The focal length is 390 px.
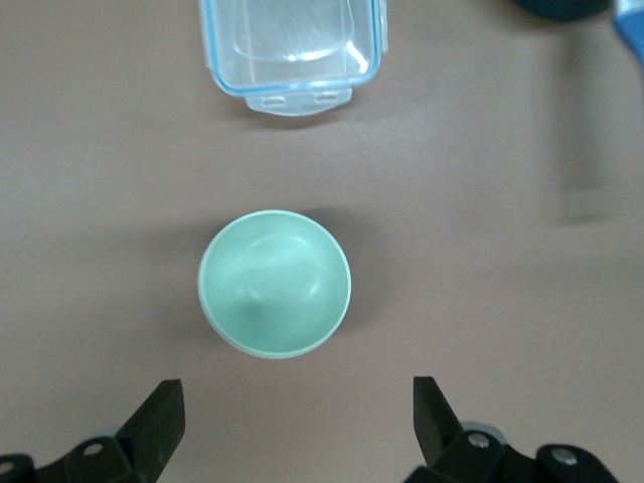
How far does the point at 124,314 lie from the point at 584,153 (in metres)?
0.489

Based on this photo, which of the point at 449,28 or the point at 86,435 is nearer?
the point at 449,28

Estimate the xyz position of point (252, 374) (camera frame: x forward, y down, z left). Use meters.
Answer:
(0.411, 0.139, 0.077)

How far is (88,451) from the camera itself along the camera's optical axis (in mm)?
101

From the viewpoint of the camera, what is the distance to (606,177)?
37.9 cm

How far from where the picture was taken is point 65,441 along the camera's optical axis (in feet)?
1.384

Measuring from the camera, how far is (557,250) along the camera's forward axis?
1.282 feet

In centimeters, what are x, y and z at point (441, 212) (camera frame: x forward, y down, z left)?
(38.7, -3.0, -11.6)

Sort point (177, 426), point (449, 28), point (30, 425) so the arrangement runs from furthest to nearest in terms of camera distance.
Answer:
point (30, 425) → point (449, 28) → point (177, 426)

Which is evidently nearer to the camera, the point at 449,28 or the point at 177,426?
the point at 177,426

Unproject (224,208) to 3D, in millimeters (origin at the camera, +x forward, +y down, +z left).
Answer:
(385, -34, 98)

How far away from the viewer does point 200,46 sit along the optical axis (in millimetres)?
361

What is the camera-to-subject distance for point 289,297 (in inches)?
15.44

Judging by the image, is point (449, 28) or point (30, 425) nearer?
point (449, 28)

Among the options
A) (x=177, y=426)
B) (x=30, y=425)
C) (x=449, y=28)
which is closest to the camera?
(x=177, y=426)

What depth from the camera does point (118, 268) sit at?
394 mm

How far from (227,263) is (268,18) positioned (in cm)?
22.3

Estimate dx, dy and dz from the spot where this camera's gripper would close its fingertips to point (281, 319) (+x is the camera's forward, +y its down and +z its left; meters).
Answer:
(0.226, 0.017, 0.033)

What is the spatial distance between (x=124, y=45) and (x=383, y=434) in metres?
0.468

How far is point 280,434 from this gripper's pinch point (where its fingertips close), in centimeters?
29.9

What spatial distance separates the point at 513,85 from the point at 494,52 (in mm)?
35

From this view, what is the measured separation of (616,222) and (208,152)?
0.410 meters

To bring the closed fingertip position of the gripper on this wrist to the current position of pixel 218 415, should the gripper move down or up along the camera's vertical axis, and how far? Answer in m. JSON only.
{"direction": "down", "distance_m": 0.126}

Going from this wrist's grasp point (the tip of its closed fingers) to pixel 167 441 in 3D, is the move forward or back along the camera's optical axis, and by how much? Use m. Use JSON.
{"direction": "back", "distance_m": 0.030}

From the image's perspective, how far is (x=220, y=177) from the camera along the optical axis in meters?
0.379

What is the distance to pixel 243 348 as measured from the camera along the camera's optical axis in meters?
0.360

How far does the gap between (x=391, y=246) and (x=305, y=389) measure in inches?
7.00
